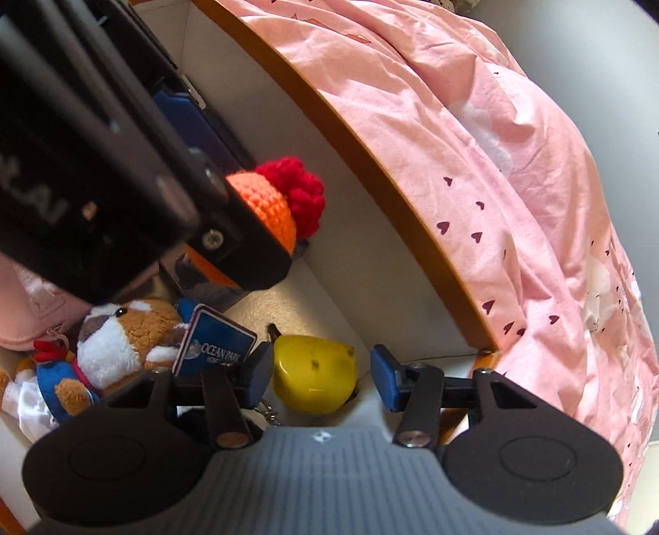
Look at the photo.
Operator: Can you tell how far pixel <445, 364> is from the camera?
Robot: 0.153 metres
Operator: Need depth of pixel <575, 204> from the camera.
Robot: 0.327 metres
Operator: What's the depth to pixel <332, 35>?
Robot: 0.264 metres
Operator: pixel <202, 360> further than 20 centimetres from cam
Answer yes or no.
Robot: no
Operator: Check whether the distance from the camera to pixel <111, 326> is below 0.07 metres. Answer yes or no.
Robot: no
